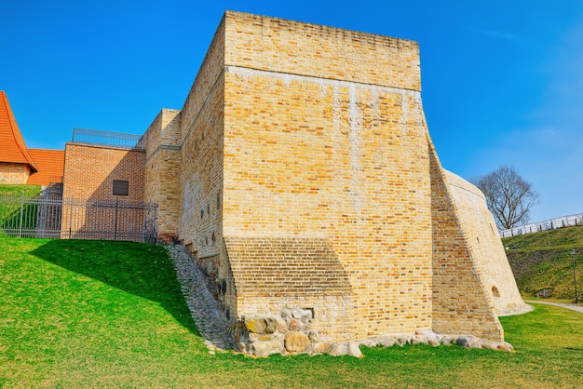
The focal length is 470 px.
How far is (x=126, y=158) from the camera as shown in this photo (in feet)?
62.5

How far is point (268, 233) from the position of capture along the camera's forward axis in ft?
31.8

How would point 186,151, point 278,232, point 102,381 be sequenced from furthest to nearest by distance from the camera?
1. point 186,151
2. point 278,232
3. point 102,381

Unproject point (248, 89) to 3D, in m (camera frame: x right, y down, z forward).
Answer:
(-0.94, -2.27, 10.09)

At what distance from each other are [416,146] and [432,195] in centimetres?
123

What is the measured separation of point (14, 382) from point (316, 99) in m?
7.61

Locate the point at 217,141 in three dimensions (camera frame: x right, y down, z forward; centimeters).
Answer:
(-166, -118, 1041)

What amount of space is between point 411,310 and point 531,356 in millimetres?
2433

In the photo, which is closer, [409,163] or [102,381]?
[102,381]

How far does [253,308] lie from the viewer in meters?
8.56

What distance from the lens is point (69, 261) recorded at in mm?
11297

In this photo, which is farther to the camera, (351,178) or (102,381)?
(351,178)

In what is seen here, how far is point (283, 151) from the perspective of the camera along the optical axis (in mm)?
10102

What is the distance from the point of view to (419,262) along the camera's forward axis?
34.6 ft

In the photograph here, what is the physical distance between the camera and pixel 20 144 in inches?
953

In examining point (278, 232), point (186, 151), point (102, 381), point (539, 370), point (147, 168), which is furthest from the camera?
point (147, 168)

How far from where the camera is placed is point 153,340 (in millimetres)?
8406

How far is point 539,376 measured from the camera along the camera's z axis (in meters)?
7.44

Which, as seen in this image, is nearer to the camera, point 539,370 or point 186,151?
point 539,370

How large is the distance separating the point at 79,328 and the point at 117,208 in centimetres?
1021

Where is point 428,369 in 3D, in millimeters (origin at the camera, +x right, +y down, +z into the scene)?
(2258, 2886, 7645)

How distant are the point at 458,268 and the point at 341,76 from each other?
200 inches

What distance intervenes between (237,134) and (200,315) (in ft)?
13.1
